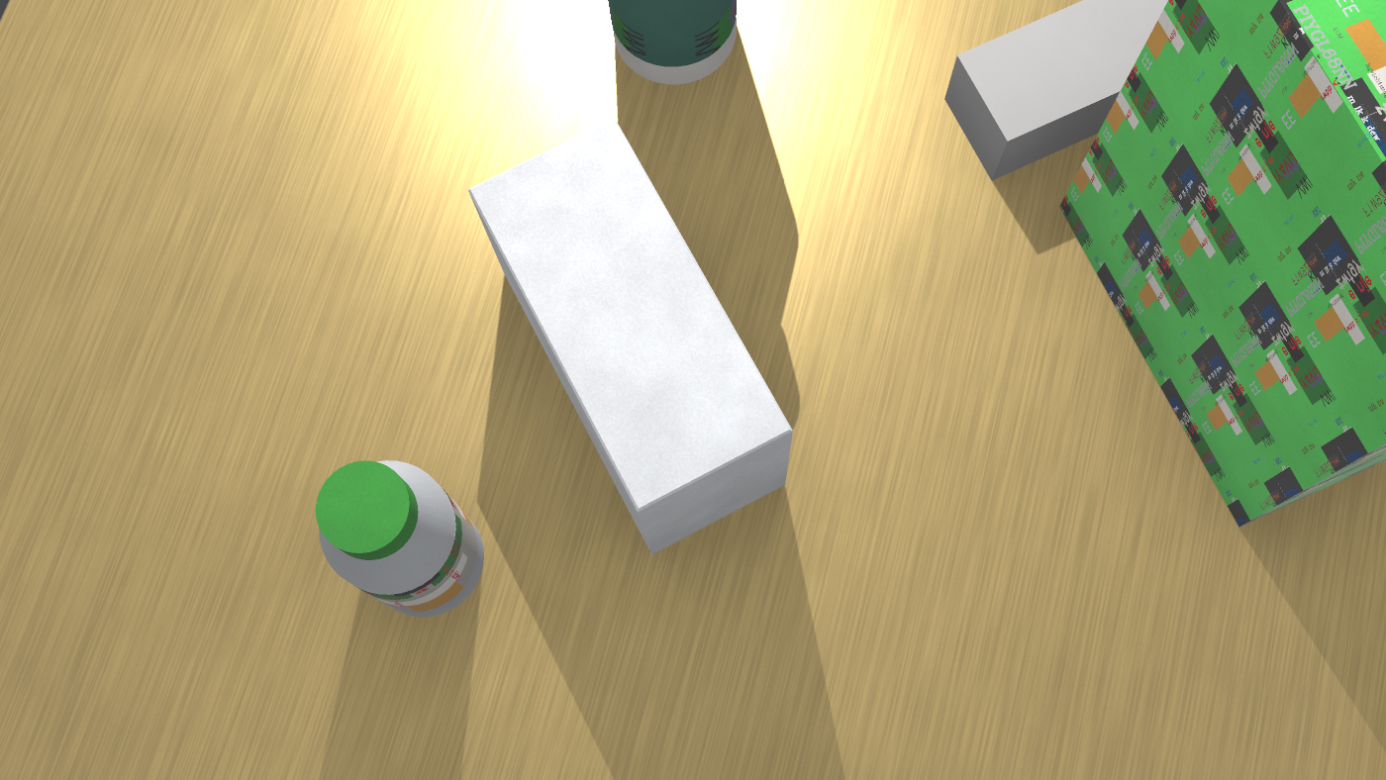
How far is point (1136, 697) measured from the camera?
527mm

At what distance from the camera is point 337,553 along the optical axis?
1.549ft

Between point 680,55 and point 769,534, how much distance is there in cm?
19.6

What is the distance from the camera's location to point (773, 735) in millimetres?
527

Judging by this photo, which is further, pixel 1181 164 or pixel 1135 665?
pixel 1135 665

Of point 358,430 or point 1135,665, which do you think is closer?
point 1135,665

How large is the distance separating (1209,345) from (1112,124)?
85 mm

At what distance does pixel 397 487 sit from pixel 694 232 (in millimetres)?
185

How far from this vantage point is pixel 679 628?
53.9 cm

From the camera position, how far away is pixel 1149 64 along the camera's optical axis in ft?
1.514

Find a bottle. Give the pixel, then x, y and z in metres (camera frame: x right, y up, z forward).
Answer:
(398, 536), at (-0.093, -0.047, 0.456)

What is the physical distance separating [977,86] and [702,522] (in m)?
0.200

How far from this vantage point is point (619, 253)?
0.494 meters

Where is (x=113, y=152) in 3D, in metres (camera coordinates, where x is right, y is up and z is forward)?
(-0.243, 0.099, 0.603)

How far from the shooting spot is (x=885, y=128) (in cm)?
59.5

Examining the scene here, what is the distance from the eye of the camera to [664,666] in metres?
0.536

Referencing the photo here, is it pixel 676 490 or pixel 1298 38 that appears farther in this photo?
pixel 676 490

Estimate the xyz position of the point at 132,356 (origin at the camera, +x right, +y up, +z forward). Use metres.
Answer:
(-0.225, 0.013, 0.577)
